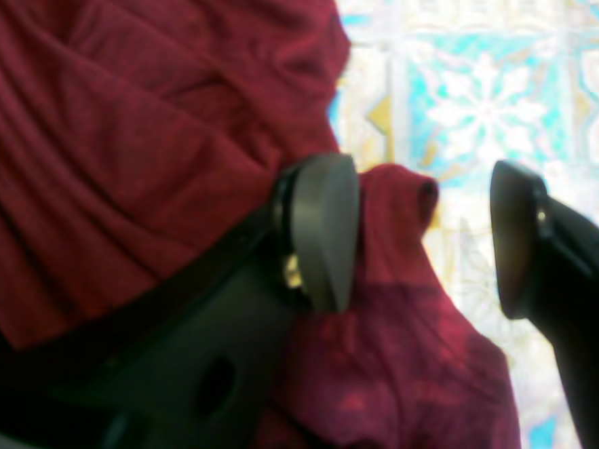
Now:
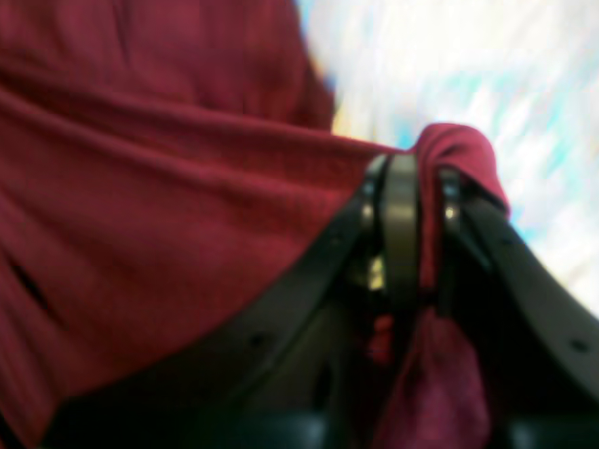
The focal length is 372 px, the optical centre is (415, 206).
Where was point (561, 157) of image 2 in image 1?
[553, 118]
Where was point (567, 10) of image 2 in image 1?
out of view
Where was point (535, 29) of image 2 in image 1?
[538, 4]
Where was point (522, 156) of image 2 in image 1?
[521, 114]
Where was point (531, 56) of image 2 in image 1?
[533, 28]
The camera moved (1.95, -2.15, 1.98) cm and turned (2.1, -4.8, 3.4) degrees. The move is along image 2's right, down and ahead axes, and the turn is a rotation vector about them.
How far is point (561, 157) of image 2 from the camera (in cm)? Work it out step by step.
In image 1: (553, 118)
Lens distortion: small
Without the rotation = (553, 118) rotated by (-2.1, 4.8, -3.4) degrees = (583, 120)
Disparity in y = 120 - 157 = -37 px
Pixels from centre = 120 - 206 = -86 px
Depth = (focal length * move down - pixels from centre * move ahead) / disparity = (372 * (-2.15) - (-86) * 1.98) / (-37) = (-799.8 - (-170.28)) / (-37) = -629.52 / (-37) = 17.0 cm
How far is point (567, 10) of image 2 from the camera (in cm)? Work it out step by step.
In image 1: out of view, so can't triangulate
Depth ≈ 18.7 cm
